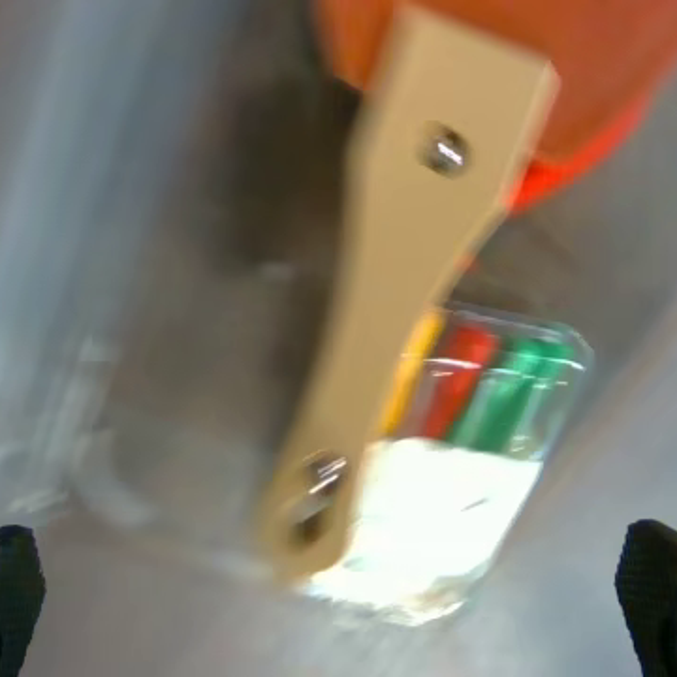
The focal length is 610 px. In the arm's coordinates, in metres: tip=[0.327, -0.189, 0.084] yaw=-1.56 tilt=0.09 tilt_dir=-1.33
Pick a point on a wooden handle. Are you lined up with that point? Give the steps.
Wooden handle: pixel (459, 96)
Going straight down, the gripper lands at: (305, 315)
Offset right in the image ≈ 0.030 m
Offset up in the image ≈ 0.064 m
Image right, in the arm's axes = (cos(yaw), sin(yaw)) = (cos(-1.56), sin(-1.56)) = (0.011, -1.000)
Image up, in the arm's axes = (-sin(yaw), cos(yaw)) = (1.000, 0.011)
Move = offset right × image right + offset up × image up = 0.030 × (0.011, -1.000) + 0.064 × (1.000, 0.011) = (0.064, -0.029) m
New position = tip + move = (0.327, -0.189) + (0.064, -0.029) = (0.391, -0.218) m
Length of the move = √(0.064² + (-0.029)²) = 0.070 m
Lined up (within 0.02 m)? 0.070 ≥ 0.02, so no
